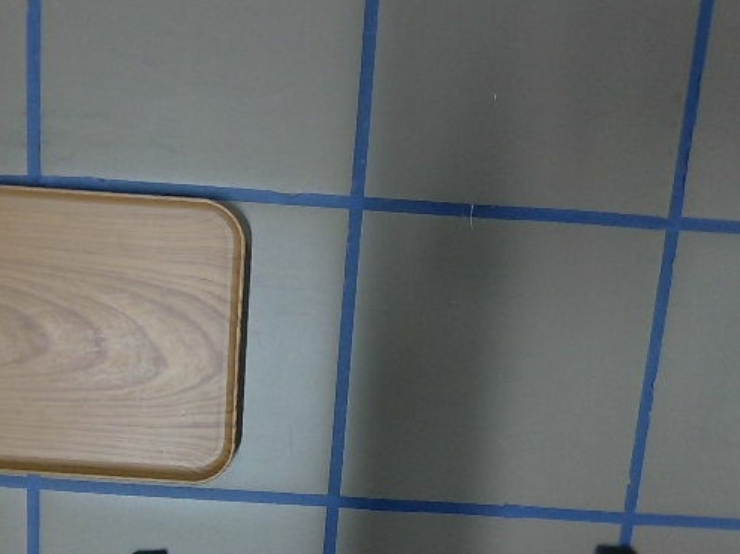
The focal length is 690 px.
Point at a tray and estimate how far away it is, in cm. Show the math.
Location: (35, 328)
Edges: (29, 468), (46, 189)
Size in the image = sqrt((46 - 29)**2 + (468 - 189)**2) = 280 px
Real size ~ 22.1 cm
Depth = focal length * real size / size in the image = 690 * 22.1 / 280 = 54.5 cm
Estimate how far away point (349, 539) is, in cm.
56.6
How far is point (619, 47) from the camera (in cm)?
50.6
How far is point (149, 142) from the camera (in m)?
0.515
